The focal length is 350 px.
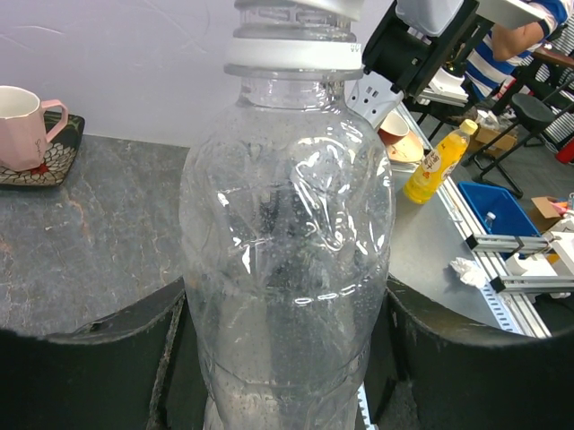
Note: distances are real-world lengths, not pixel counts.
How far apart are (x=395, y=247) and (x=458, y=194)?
1.111 ft

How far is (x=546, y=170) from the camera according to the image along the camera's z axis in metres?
3.08

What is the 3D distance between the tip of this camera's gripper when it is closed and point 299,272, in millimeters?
80

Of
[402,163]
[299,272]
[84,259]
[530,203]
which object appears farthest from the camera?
[530,203]

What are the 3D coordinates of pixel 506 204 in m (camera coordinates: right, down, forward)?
(1.038, -0.055, 1.689)

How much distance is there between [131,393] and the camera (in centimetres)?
6.2

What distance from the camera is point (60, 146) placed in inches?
24.31

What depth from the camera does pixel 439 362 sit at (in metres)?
0.06

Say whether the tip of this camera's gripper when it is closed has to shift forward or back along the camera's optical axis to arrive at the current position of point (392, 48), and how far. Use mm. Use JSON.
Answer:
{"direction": "forward", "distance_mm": 298}

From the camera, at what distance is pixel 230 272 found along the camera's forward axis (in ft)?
0.23

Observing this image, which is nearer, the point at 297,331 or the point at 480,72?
the point at 297,331

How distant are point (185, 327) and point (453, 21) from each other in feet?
1.56

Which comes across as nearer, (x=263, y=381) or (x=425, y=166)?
(x=263, y=381)

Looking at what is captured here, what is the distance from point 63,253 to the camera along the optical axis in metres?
0.51

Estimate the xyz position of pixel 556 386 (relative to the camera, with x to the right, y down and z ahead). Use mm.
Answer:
(30, 19, 39)

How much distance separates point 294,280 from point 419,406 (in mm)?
37

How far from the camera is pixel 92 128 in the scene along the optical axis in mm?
704

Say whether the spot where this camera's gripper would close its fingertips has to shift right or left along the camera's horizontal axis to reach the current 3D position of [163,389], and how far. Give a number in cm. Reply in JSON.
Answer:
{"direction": "left", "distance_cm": 2.7}

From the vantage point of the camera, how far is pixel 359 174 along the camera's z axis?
3.01 inches

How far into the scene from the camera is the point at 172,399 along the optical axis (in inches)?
3.28

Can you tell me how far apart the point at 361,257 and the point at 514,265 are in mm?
892

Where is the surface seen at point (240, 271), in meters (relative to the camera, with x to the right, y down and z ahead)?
(-0.010, 0.011, 0.071)

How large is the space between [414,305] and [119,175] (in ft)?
2.14

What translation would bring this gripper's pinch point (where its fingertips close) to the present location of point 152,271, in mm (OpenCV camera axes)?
(-211, 67, 385)

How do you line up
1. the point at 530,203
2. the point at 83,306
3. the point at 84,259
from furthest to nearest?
the point at 530,203 → the point at 84,259 → the point at 83,306

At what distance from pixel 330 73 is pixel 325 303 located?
4.8 centimetres

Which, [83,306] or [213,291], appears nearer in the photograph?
[213,291]
